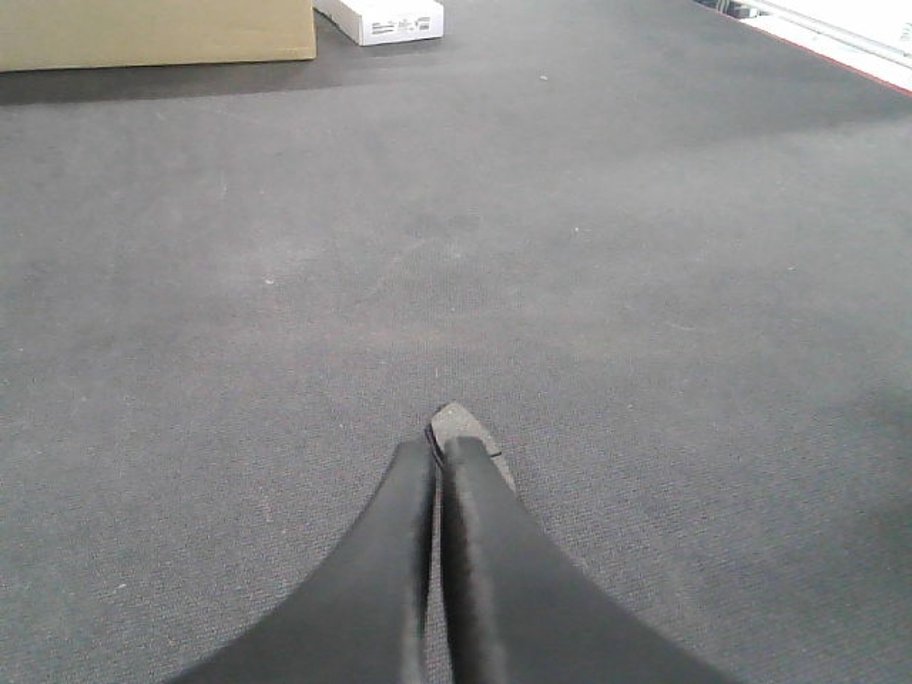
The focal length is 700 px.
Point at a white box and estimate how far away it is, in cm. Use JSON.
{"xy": [372, 22], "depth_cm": 105.7}
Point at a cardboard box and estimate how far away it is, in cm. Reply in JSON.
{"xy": [46, 34], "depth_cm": 90.3}
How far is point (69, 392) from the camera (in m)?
0.454
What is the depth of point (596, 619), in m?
0.068
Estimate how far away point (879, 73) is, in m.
1.022
